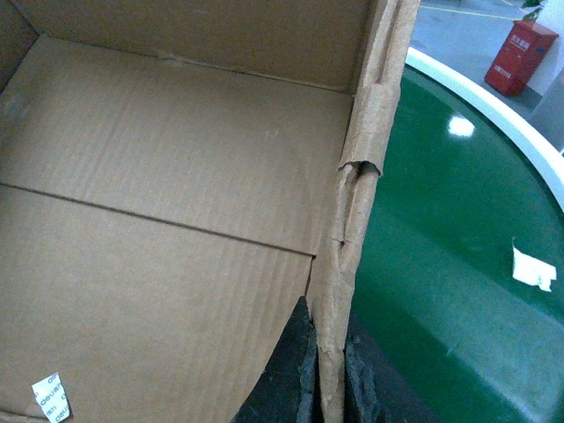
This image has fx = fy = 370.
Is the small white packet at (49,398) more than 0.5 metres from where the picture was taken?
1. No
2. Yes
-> 1.
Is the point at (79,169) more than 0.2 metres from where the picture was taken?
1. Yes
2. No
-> 1.
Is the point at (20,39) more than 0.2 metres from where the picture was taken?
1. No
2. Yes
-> 2.
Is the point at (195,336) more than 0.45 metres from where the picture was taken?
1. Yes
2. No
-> 2.
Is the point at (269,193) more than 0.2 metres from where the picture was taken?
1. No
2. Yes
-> 2.
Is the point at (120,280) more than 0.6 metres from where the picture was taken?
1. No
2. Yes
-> 1.
